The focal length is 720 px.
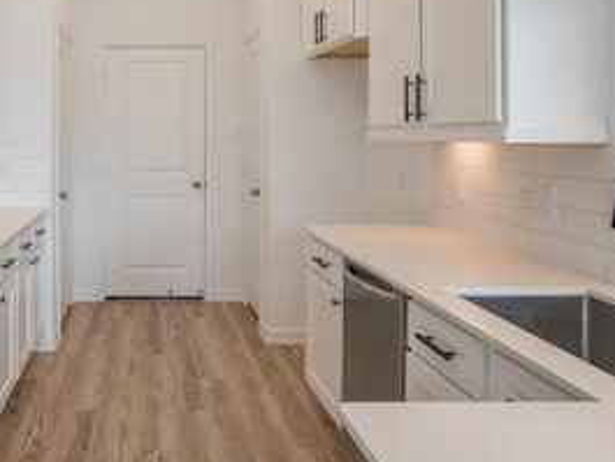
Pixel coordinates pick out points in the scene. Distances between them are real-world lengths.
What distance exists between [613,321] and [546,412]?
1.06 meters

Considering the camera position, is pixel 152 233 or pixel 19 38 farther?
pixel 152 233

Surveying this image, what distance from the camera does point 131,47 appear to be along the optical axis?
5487 millimetres

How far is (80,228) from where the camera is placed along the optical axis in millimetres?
5561

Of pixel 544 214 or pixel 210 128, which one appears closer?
pixel 544 214

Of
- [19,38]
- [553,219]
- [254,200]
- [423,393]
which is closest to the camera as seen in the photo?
[423,393]

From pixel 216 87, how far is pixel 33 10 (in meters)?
1.84

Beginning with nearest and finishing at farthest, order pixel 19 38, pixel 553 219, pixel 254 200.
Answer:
pixel 553 219 < pixel 19 38 < pixel 254 200

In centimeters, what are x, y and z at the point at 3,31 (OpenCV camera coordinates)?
(-184, -121, 404)

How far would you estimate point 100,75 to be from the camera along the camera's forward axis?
5466 mm

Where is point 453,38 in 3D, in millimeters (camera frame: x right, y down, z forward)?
(489, -671, 2545)

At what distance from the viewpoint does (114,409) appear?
347 centimetres

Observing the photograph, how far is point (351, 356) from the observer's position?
294 cm

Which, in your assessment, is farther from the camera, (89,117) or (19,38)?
(89,117)

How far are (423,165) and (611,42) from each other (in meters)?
1.58

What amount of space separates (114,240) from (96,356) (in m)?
1.60

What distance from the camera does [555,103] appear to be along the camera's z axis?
7.58 feet

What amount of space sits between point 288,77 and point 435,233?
64.7 inches

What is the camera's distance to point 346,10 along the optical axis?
359cm

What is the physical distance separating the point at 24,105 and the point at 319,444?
2.56 m

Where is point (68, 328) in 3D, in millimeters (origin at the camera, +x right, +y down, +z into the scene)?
(-1658, 671, 4838)

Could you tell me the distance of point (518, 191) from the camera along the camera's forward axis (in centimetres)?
287

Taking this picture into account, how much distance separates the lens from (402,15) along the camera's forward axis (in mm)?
2953
